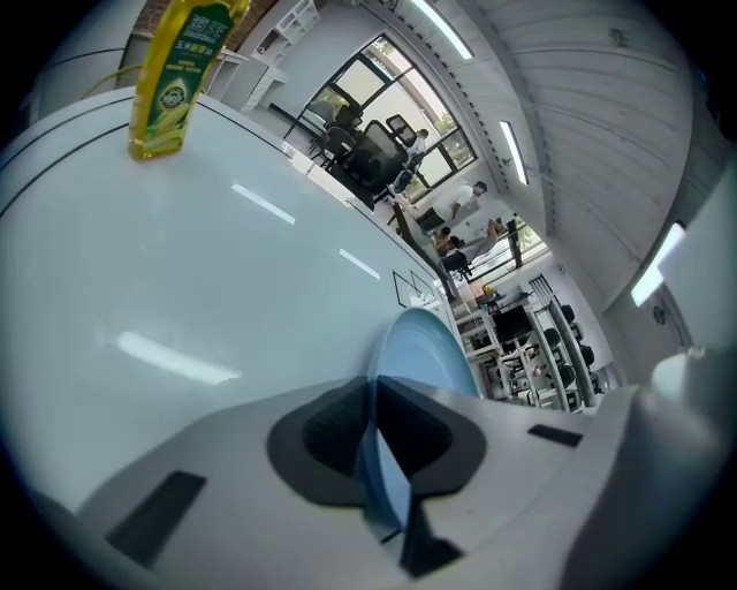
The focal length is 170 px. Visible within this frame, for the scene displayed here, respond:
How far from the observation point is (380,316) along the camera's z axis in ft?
0.68

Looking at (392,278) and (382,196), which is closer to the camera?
(392,278)

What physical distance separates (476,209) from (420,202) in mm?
1507

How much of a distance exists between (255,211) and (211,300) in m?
0.10

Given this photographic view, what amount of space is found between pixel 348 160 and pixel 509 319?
2.75 metres

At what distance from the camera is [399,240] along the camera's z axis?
404 mm

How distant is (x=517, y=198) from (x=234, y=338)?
568.4 cm

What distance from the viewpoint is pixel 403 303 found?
267mm

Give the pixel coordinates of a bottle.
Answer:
(173, 75)

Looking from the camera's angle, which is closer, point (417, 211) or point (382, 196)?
point (382, 196)

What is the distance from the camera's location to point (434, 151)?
10.956ft

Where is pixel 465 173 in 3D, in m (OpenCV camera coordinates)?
(2.420, -3.030, 3.521)

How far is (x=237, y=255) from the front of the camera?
0.11 meters

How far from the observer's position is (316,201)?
21.8cm

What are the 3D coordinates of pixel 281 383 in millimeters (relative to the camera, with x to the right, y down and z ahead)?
(-55, 56, 95)

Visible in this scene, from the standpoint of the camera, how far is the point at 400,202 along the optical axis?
13.312ft

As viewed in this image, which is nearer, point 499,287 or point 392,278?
point 392,278

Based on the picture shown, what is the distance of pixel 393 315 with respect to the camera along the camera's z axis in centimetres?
22.8
